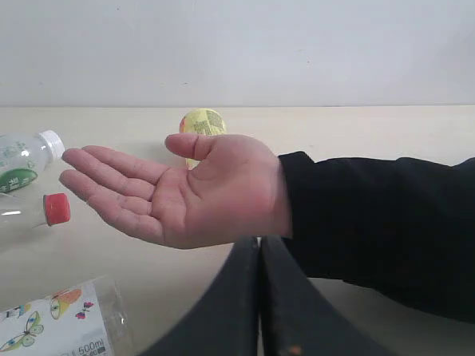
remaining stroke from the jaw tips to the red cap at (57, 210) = 24 centimetres
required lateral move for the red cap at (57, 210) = Left
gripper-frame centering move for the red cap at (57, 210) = 19 centimetres left and 11 centimetres down
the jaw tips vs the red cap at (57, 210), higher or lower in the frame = Lower
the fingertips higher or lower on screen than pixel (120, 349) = Higher
